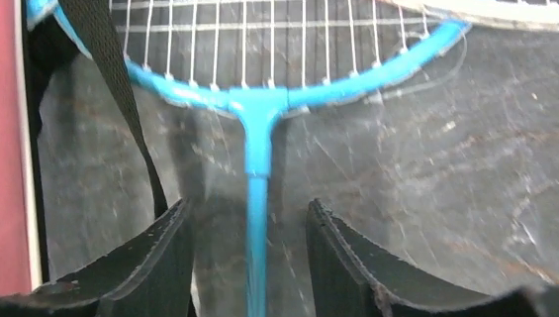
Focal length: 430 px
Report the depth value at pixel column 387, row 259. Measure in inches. 3.7 in
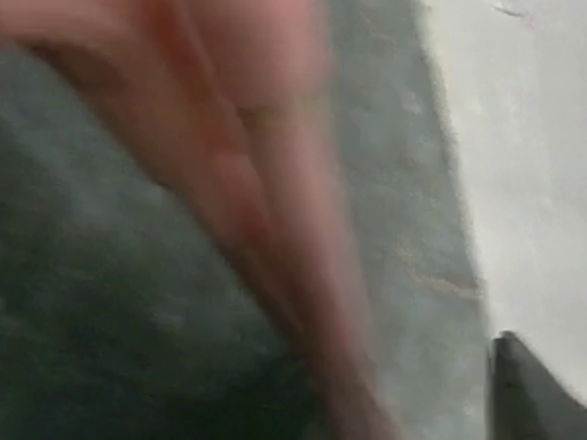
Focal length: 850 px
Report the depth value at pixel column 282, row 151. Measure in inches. 4.2 in
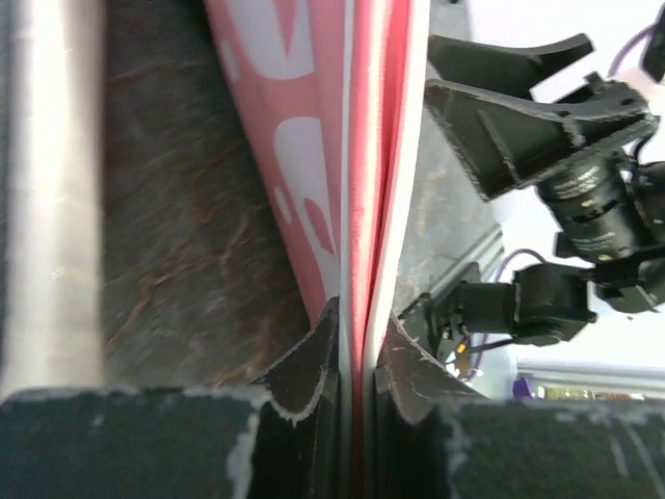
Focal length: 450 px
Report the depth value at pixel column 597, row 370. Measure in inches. 31.5 in
